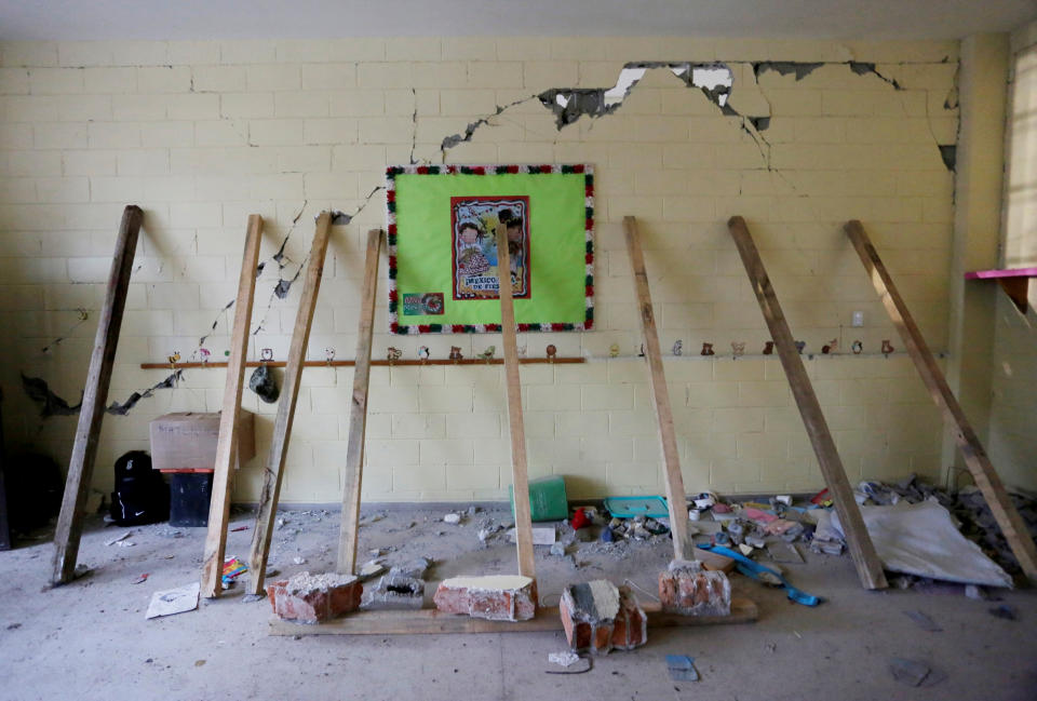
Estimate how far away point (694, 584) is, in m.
2.164
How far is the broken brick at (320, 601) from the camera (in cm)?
214.1
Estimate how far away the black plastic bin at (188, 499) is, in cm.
316.2
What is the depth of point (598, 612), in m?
2.002
